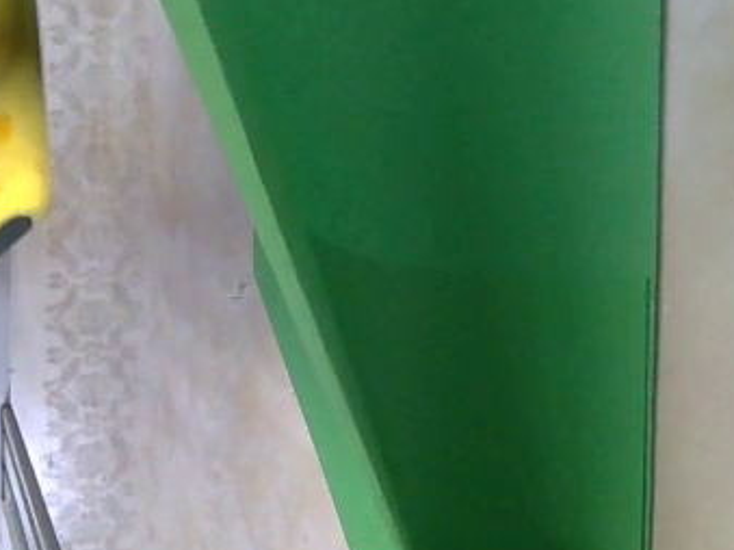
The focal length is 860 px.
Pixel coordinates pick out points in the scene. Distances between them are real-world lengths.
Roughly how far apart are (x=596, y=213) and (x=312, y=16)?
3.1cm

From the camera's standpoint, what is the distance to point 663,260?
0.254 feet

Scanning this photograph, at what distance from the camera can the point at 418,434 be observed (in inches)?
3.33

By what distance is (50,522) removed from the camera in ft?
1.447

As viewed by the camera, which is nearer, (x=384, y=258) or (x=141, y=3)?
(x=384, y=258)

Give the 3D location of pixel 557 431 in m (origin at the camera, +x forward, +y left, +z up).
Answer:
(0.082, -0.019, -0.015)

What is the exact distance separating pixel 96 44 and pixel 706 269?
0.939 feet

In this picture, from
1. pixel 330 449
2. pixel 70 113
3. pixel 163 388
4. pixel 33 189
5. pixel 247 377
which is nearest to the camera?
pixel 33 189

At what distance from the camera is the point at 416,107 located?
0.080 meters

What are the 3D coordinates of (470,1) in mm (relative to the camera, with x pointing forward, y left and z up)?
(78, -10, 25)

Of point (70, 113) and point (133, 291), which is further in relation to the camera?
point (70, 113)

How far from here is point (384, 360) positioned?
0.084 m

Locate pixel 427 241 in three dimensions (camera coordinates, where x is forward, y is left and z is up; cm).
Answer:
(8.2, -0.6, 0.3)

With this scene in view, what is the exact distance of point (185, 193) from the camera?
21.6 centimetres

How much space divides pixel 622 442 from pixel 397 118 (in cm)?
3.7

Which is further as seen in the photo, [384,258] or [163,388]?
[163,388]

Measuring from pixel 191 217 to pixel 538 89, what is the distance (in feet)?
0.474

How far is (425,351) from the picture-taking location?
0.274ft

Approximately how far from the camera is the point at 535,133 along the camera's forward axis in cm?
7.9

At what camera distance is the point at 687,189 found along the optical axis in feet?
0.247

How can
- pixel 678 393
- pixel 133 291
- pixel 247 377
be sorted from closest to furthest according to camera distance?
pixel 678 393
pixel 247 377
pixel 133 291

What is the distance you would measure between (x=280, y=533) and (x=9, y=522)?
51.5 cm

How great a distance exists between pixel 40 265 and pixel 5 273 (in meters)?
0.184
